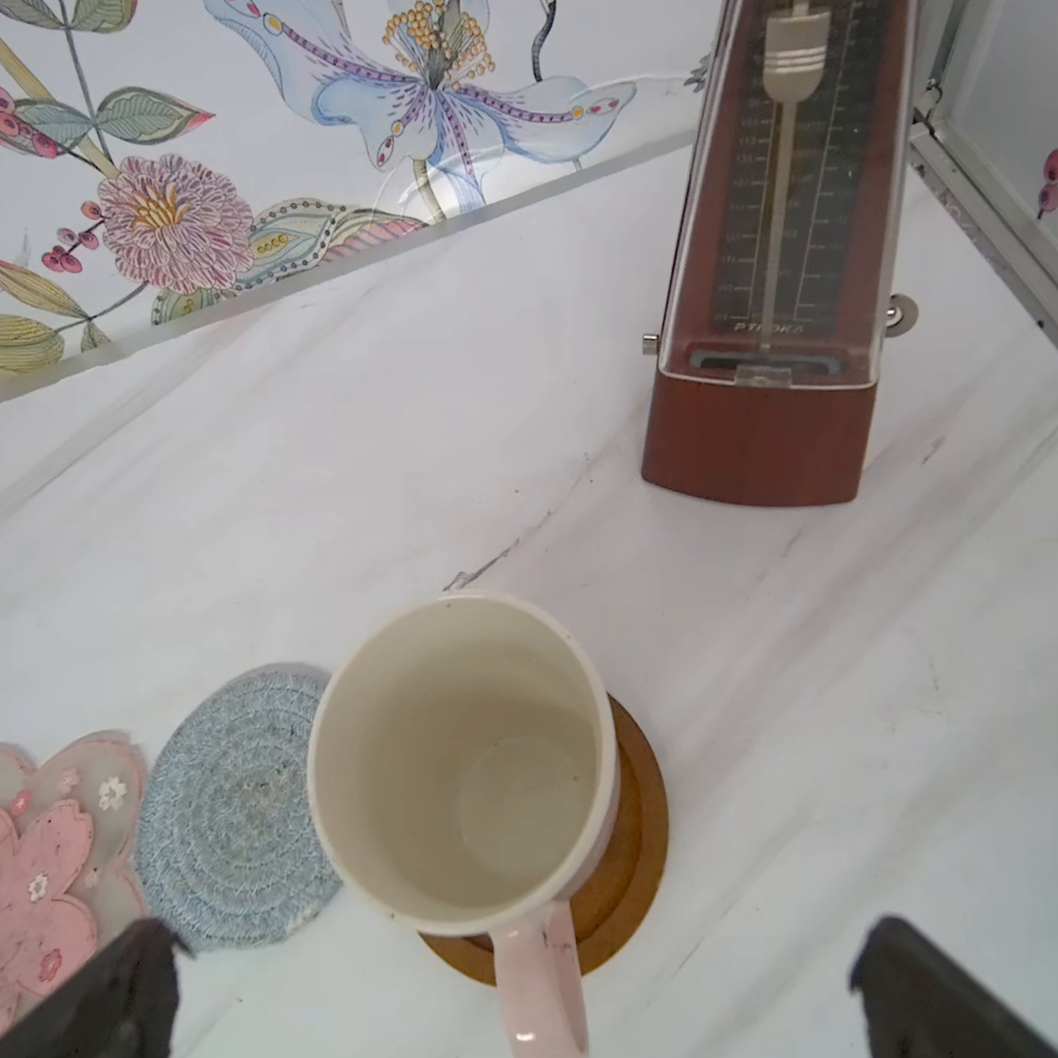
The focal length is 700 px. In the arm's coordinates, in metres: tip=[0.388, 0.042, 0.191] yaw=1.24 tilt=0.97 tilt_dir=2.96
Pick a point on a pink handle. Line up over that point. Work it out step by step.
Pink handle: at (543, 1000)
Spot straight below the gripper: (583, 956)
Offset right in the image ≈ -0.008 m
Offset up in the image ≈ -0.008 m
Image right, in the arm's axes = (cos(yaw), sin(yaw)) = (cos(1.24), sin(1.24)) = (0.325, 0.946)
Image up, in the arm's axes = (-sin(yaw), cos(yaw)) = (-0.946, 0.325)
Move = offset right * image right + offset up * image up = -0.008 * (0.325, 0.946) + (-0.008) * (-0.946, 0.325) = (0.005, -0.010) m
New position = tip + move = (0.388, 0.042) + (0.005, -0.010) = (0.393, 0.032) m
Distance to move = sqrt(0.005^2 + (-0.010)^2) = 0.011 m
Lined up to begin with (within 0.02 m)? 0.011 < 0.02, so yes
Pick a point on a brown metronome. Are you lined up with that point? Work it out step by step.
Brown metronome: at (780, 245)
Spot straight below the gripper: (583, 956)
Offset right in the image ≈ 0.080 m
Offset up in the image ≈ 0.190 m
Image right, in the arm's axes = (cos(yaw), sin(yaw)) = (cos(1.24), sin(1.24)) = (0.325, 0.946)
Image up, in the arm's axes = (-sin(yaw), cos(yaw)) = (-0.946, 0.325)
Move = offset right * image right + offset up * image up = 0.080 * (0.325, 0.946) + 0.190 * (-0.946, 0.325) = (-0.154, 0.137) m
New position = tip + move = (0.388, 0.042) + (-0.154, 0.137) = (0.234, 0.179) m
Distance to move = sqrt((-0.154)^2 + 0.137^2) = 0.206 m
Lined up (within 0.02 m)? 0.206 >= 0.02, so no
